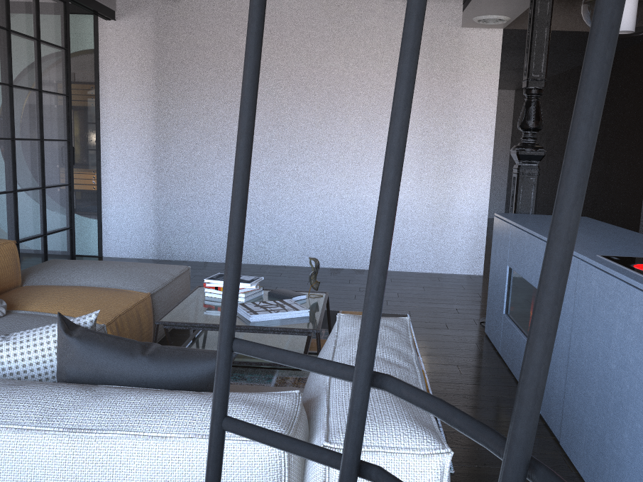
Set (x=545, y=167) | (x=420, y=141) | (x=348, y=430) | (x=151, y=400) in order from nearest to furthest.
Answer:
(x=348, y=430) < (x=151, y=400) < (x=420, y=141) < (x=545, y=167)

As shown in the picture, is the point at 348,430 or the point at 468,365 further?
the point at 468,365

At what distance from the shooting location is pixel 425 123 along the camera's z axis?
6.22 metres

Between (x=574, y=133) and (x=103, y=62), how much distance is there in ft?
22.0

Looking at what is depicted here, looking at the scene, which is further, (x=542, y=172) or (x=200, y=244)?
(x=542, y=172)

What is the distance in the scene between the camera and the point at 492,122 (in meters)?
6.17

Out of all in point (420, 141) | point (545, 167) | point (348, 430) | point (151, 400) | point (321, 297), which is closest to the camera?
point (348, 430)

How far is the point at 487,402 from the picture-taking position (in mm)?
3128

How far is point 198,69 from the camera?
6.28 m

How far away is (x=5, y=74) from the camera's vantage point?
4.45 meters

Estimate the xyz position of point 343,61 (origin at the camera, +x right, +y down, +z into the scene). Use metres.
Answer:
(0.22, -1.76, 6.18)

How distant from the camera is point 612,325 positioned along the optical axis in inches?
86.0

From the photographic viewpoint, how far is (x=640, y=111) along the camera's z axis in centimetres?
635

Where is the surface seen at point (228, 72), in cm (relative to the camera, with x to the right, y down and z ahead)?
(-91, -166, 627)

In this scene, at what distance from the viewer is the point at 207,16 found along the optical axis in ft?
20.4

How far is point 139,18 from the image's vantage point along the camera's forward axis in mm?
6247

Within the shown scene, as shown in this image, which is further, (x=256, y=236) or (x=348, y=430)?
(x=256, y=236)

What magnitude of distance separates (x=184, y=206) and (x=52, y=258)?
158 centimetres

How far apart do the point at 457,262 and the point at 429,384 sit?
3218 millimetres

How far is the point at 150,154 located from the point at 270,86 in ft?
4.60

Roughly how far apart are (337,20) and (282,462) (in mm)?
5507

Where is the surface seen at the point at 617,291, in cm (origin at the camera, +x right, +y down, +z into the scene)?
(102, 17, 216)

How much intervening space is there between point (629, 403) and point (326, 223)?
4.57m
